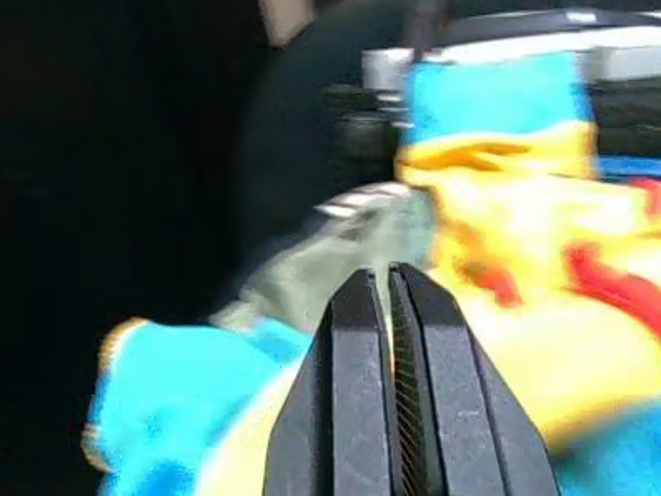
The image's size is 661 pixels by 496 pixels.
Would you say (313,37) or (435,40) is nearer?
(435,40)

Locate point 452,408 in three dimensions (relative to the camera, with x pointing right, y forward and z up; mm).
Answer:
(14, 78, -18)

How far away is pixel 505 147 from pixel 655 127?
76 millimetres

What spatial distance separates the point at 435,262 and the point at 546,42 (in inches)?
7.20

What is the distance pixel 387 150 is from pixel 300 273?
12.1 centimetres

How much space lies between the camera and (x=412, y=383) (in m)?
0.083

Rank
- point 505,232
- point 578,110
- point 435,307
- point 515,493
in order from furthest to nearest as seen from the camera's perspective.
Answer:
point 578,110
point 505,232
point 435,307
point 515,493

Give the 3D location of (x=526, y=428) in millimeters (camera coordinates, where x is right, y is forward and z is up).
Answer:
(22, 77, -20)

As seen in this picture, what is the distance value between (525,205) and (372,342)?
15.7 centimetres

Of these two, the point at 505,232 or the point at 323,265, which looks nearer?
the point at 505,232

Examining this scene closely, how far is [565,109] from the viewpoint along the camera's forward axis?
1.098ft

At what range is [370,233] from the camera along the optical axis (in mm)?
292

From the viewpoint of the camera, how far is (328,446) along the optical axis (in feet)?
0.243

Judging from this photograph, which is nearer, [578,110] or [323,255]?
[323,255]

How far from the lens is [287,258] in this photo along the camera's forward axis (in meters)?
0.290

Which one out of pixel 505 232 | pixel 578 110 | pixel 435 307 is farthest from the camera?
pixel 578 110

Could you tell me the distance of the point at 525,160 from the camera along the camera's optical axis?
0.319m

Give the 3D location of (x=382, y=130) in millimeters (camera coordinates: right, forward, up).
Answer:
(29, 373, 66)

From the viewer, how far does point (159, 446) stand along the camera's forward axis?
17.6cm

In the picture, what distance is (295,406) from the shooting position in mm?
80

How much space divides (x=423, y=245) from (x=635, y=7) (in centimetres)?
22.7

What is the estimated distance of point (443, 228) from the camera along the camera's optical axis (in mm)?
252
